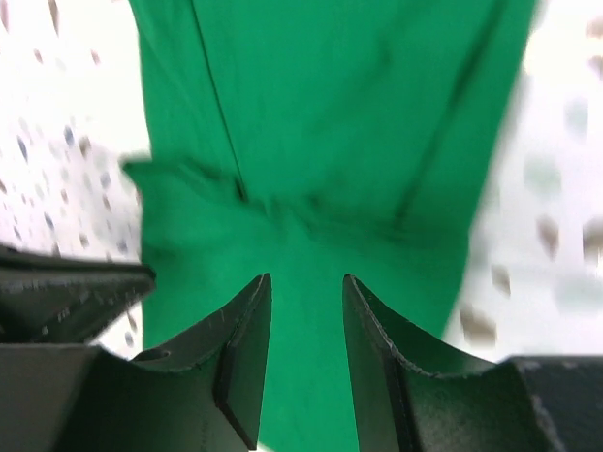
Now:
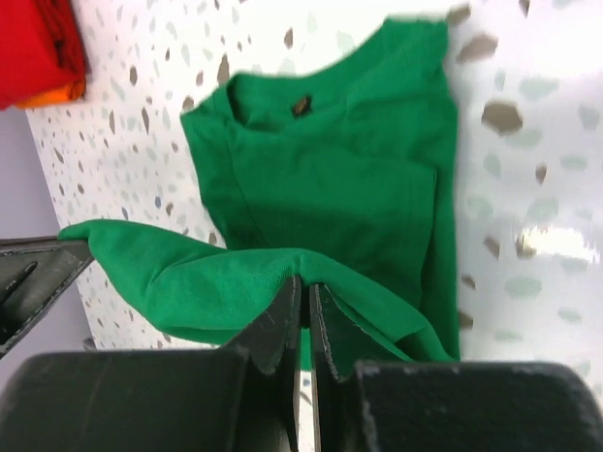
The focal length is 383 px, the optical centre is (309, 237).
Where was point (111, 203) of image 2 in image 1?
[3, 132]
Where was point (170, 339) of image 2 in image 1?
hidden
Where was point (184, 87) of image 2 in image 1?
out of view
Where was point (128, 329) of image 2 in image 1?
hidden
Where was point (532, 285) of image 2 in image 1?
[595, 295]
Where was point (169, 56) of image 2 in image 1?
out of view
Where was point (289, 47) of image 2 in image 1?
out of view
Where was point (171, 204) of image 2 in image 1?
[86, 140]
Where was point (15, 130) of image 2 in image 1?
out of view
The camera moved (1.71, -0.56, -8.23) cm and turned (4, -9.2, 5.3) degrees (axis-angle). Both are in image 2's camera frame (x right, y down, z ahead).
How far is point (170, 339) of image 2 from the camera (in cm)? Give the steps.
Match in image 1: hidden, so can't triangulate
Depth by eye ≈ 52.5 cm
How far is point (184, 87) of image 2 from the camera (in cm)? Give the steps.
Match in image 1: out of view, so can't triangulate
Depth by eye ≈ 34.7 cm
